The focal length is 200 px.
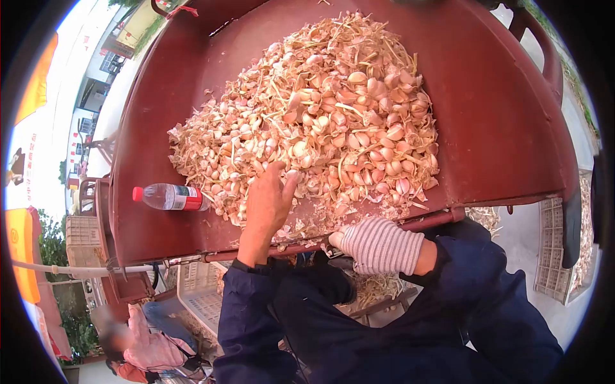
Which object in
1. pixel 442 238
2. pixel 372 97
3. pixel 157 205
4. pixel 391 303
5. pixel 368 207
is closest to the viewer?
pixel 442 238

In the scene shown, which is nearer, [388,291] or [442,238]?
[442,238]

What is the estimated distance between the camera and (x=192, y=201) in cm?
44.2

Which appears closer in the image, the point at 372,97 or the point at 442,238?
the point at 442,238

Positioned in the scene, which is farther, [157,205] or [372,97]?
[157,205]

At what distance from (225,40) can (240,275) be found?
0.959m

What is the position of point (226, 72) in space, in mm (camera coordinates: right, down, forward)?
(-285, -453, 555)

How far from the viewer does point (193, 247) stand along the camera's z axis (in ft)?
1.563

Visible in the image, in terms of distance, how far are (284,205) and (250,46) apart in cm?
63.0

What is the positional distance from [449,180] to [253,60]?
2.023 feet

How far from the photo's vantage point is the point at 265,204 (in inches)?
11.20

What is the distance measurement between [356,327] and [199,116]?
25.94 inches

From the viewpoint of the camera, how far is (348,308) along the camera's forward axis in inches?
28.58

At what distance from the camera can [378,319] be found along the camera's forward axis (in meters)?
0.661

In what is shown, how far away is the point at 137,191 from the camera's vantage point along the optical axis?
0.308 meters

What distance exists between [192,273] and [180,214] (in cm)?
63.9

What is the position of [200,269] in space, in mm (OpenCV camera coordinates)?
(-602, 401, 958)

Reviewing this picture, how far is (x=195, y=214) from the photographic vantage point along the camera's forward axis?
1.631 ft

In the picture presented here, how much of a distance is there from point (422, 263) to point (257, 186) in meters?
0.260

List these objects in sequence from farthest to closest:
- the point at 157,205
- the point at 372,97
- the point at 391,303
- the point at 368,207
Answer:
the point at 391,303 > the point at 157,205 > the point at 368,207 > the point at 372,97

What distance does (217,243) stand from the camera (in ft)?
1.610

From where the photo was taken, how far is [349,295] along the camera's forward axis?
0.671m

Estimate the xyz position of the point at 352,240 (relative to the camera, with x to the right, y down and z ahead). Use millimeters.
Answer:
(63, 56, 259)
